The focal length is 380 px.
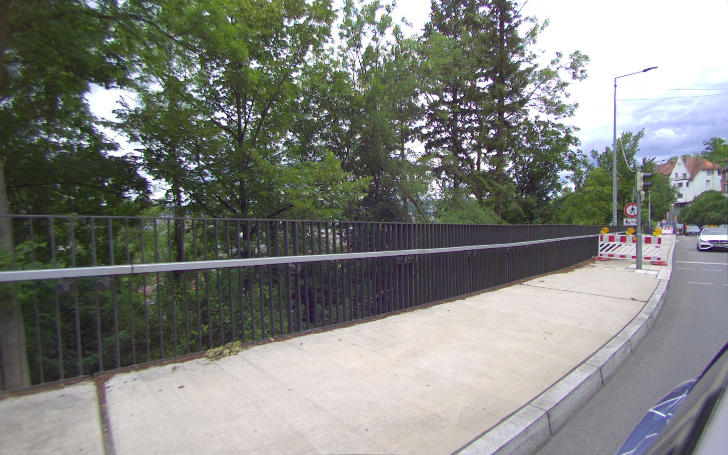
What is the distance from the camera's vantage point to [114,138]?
1269 centimetres

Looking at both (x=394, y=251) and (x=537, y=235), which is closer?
(x=394, y=251)

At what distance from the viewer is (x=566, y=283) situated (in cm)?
847

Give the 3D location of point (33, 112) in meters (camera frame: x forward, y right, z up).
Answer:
(10.82, -9.37, 3.06)

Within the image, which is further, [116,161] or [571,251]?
[571,251]

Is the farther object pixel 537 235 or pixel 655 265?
pixel 655 265

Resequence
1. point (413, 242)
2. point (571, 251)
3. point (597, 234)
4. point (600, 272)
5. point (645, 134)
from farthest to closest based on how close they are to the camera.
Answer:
point (645, 134)
point (597, 234)
point (571, 251)
point (600, 272)
point (413, 242)

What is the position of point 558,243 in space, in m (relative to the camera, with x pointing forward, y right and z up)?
(11.51, 6.11, -0.61)

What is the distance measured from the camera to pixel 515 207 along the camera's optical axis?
18926 millimetres

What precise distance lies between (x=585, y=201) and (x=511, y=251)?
95.9 feet

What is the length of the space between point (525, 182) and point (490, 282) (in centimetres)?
1304

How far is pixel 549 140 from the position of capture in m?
20.3

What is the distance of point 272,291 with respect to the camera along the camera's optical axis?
40.5 feet

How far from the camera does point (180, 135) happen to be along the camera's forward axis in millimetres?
7941

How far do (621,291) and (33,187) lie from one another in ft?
48.4

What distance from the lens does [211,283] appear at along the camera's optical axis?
23.4 feet

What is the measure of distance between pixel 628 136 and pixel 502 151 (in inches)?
851

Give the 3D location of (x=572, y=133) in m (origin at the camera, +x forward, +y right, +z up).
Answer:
(19.99, 11.33, 4.60)

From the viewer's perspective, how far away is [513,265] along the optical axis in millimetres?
8564

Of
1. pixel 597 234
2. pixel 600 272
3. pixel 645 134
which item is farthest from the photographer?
pixel 645 134

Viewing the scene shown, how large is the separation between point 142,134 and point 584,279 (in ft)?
38.4

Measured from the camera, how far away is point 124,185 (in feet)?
35.7

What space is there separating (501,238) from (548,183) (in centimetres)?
1178
